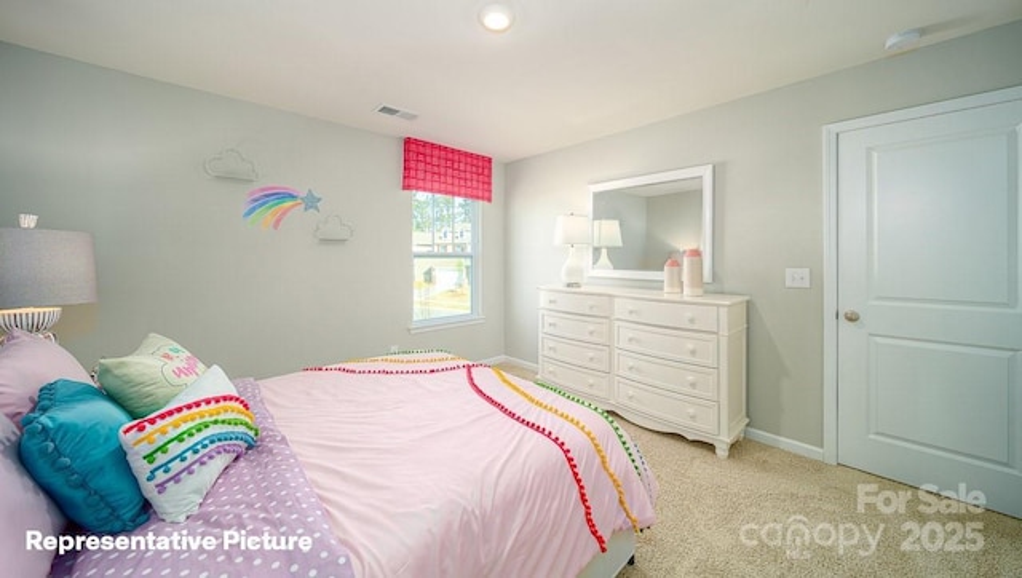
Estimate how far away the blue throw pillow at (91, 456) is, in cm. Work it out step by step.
Edges: (87, 382), (87, 532)
Physical span ≈ 32.1 cm
Apparent span = 532 − 382 = 150 px
Focal length ≈ 400 px
Depth = focal length × physical span / apparent span = 400 × 32.1 / 150 = 85.6 cm
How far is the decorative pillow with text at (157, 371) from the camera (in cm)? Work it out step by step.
Edges: (114, 400), (177, 342)
Physical span ≈ 24.8 cm
Apparent span = √((177 − 114)² + (400 − 342)²) = 86 px
Depth = focal length × physical span / apparent span = 400 × 24.8 / 86 = 115.3 cm
